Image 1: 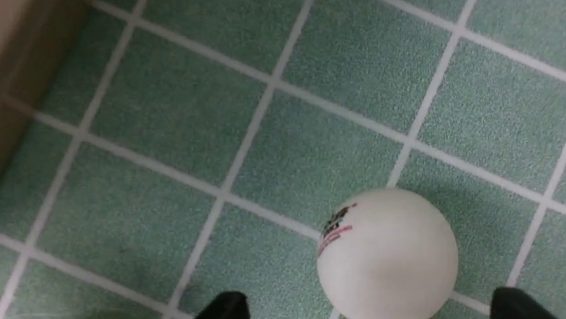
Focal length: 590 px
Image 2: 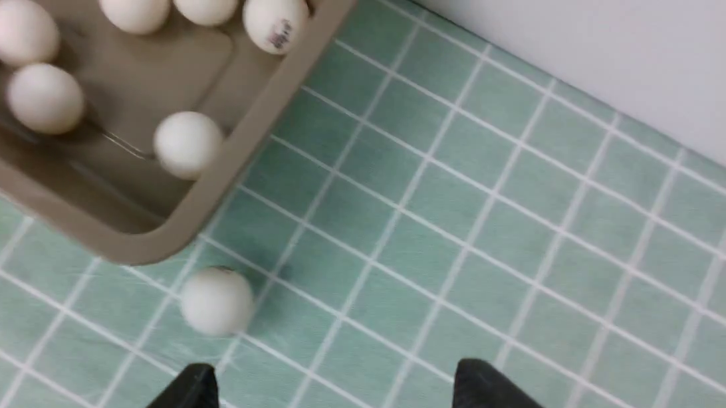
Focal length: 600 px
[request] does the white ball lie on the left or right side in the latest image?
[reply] left
